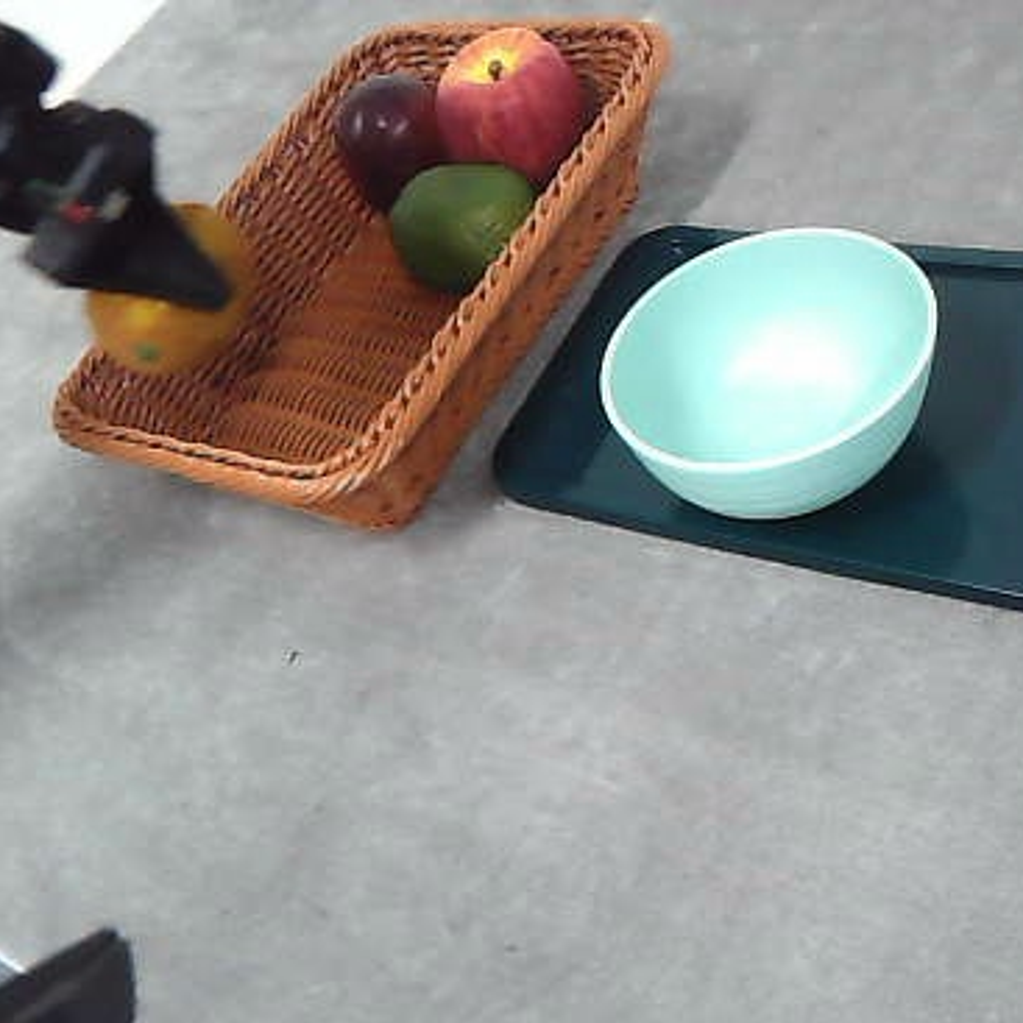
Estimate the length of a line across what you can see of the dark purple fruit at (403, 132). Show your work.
Real span: about 4.9 cm
Opposite edges: (347, 160), (434, 117)
Span in pixels = sqrt((434 - 347)^2 + (160 - 117)^2) = 97 px
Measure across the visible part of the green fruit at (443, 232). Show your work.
Real span: about 5.9 cm
Opposite edges: (413, 273), (494, 166)
Span in pixels = sqrt((494 - 413)^2 + (273 - 166)^2) = 134 px
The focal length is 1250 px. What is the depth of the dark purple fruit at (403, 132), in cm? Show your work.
Depth = focal length * real span / span in pixels = 1250 * 4.9 / 97 = 63.1 cm
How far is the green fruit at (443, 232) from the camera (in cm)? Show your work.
Depth = focal length * real span / span in pixels = 1250 * 5.9 / 134 = 55.0 cm
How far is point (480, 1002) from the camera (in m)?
0.404
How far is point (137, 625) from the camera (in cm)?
55.6
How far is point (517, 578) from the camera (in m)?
0.503
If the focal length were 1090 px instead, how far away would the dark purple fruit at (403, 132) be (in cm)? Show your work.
Depth = focal length * real span / span in pixels = 1090 * 4.9 / 97 = 55.1 cm
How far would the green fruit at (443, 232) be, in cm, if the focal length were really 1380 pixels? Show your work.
Depth = focal length * real span / span in pixels = 1380 * 5.9 / 134 = 60.8 cm
